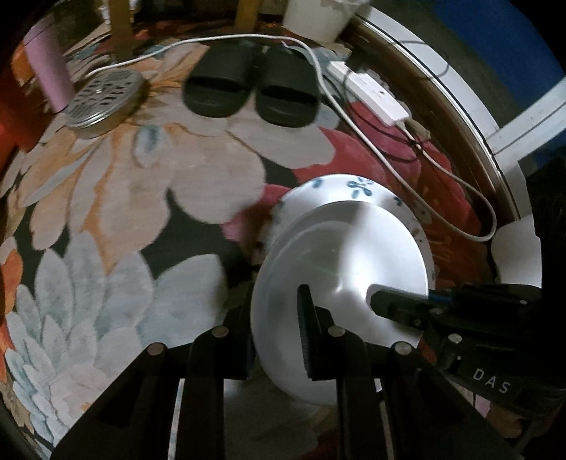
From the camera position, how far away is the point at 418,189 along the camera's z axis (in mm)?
313

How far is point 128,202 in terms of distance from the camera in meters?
0.192

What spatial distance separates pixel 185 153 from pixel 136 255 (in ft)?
0.418

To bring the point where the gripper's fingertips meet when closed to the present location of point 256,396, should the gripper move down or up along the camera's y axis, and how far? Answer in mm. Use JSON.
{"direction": "down", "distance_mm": 125}

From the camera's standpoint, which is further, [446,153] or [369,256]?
[446,153]

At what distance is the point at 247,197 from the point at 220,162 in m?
0.054

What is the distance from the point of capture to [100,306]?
157 millimetres

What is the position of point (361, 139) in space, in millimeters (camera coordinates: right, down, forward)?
(125, -151, 305)

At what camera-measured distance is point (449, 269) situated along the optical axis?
282 millimetres

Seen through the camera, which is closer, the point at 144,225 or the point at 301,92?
the point at 144,225

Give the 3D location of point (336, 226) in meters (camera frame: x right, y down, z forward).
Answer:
(0.033, -0.006, 0.129)

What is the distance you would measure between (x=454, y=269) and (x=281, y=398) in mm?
336

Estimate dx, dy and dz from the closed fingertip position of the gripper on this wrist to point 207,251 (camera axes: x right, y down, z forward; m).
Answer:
(-0.072, -0.019, 0.073)

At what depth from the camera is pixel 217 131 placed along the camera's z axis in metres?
0.243

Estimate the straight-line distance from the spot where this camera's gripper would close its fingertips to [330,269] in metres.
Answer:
0.038

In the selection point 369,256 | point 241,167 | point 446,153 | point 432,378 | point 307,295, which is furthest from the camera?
point 446,153

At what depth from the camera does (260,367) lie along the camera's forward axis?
0.607 ft

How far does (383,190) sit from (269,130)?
6.37 inches

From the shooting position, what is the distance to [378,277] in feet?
0.451

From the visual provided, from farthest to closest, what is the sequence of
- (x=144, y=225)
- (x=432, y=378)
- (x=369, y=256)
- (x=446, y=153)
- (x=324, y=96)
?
(x=446, y=153) → (x=324, y=96) → (x=144, y=225) → (x=369, y=256) → (x=432, y=378)

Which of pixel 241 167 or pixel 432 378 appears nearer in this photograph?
pixel 432 378

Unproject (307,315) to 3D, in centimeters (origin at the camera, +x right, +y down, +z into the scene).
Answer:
(1.1, 3.4, 9.0)

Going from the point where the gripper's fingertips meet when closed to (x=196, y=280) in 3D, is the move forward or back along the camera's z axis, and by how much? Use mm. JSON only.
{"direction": "forward", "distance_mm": 63}

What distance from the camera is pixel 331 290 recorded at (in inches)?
5.80

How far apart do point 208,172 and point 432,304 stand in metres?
0.238

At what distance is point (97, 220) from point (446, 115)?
669mm

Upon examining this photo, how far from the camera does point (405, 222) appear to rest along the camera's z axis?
21.6cm
